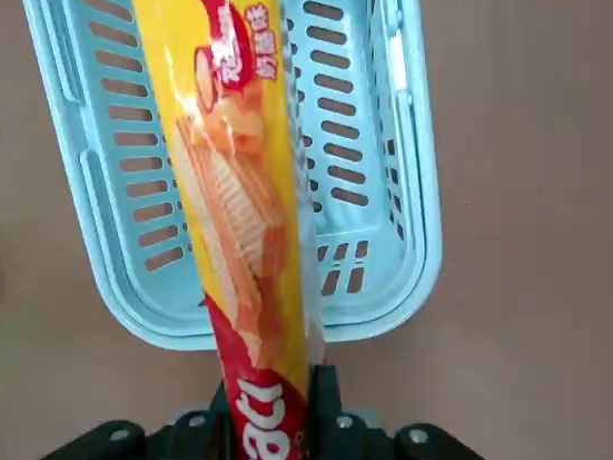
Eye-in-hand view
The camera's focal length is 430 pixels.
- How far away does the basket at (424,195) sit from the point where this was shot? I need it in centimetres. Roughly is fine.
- 25 cm
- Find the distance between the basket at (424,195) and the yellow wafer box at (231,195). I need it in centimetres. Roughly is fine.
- 18 cm
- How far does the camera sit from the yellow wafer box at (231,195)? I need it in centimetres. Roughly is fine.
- 9 cm
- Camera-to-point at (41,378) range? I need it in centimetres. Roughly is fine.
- 56 cm
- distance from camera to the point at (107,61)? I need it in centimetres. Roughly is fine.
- 32 cm
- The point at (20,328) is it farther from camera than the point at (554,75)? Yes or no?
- Yes
